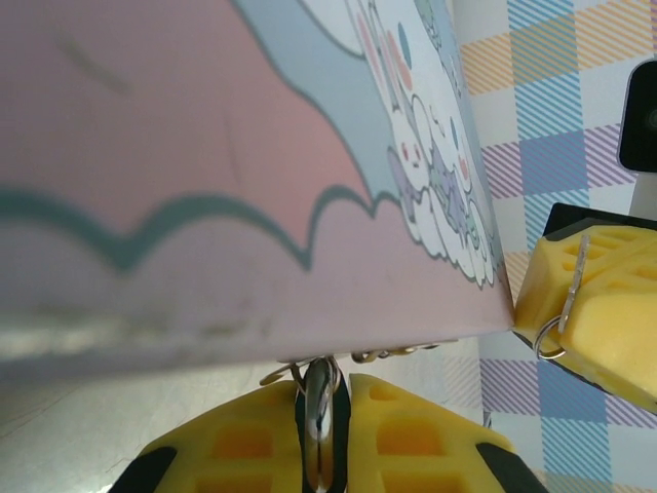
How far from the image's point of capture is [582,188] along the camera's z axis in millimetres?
601

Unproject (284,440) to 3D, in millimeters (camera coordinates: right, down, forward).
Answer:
(-6, 31, 64)

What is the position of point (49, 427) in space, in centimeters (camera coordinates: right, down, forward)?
(-6.4, 4.2, 9.3)

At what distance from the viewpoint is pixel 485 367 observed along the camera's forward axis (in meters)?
0.671

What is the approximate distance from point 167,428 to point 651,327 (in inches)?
5.36

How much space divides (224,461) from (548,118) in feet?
2.325

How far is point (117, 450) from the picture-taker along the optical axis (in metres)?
0.107

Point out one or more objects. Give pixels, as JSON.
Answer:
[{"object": "tiny metal-rimmed padlock", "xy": [319, 416]}]

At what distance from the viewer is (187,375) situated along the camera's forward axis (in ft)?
0.423

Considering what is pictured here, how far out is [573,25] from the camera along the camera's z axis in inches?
23.62

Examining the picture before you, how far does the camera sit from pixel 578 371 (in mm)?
123

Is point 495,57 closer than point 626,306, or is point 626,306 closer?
point 626,306

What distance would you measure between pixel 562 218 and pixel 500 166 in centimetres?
52.3

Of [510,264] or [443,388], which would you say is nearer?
[443,388]

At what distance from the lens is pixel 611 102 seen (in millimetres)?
581

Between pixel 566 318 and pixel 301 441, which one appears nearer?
pixel 301 441

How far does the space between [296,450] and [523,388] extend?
69.8 cm

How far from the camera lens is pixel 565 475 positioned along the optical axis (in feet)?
2.038
